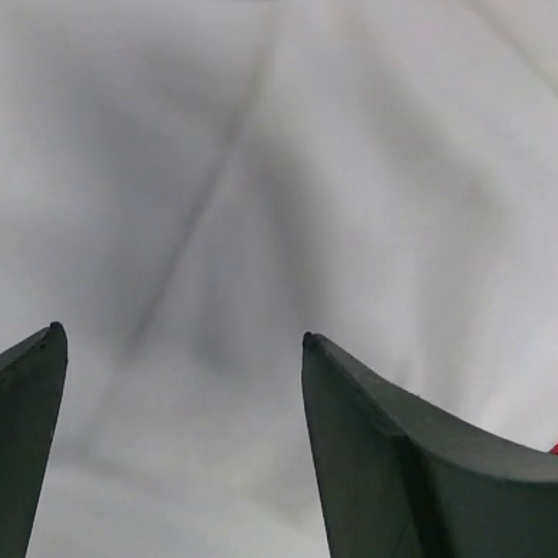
Operator: What's the approach-axis offset to the white t-shirt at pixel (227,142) from the fingertips in m? Answer in JSON.
Robot: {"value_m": 0.058}
Operator: How far does the white t-shirt sit to either side of the jaws in m? Answer in JSON. Use signs: + is left.
Robot: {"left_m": -0.012}
